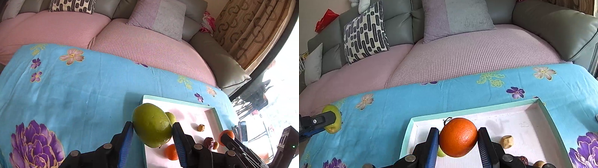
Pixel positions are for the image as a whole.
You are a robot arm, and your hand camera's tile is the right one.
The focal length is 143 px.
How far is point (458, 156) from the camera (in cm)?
11.4
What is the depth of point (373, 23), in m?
0.770
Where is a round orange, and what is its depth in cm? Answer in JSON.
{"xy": [458, 136], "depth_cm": 11.0}
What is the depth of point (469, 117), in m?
0.305
